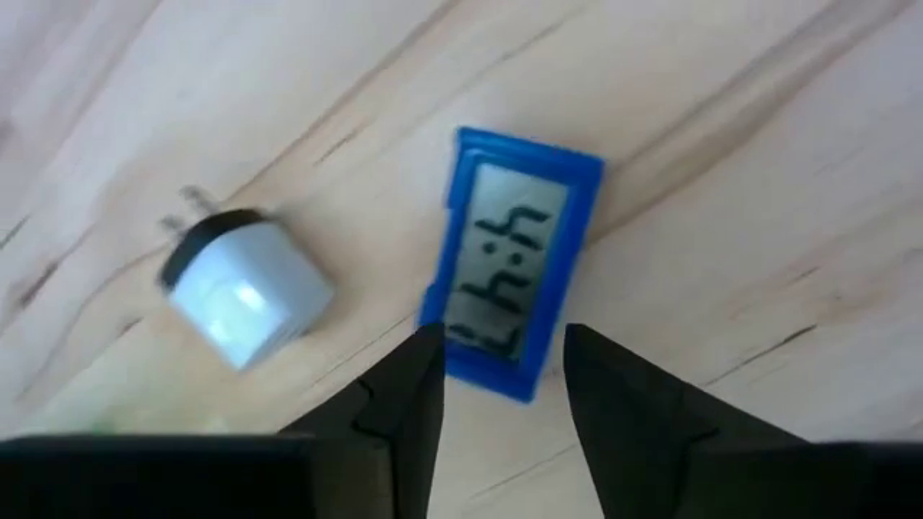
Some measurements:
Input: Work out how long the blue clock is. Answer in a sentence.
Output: Judging from the image, the blue clock is about 0.060 metres long.
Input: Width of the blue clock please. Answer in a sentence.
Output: To fit around the blue clock, the fingers should spread 0.031 metres.
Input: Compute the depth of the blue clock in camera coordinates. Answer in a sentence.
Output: Seen from the camera, the blue clock lies at a depth of 0.108 metres.
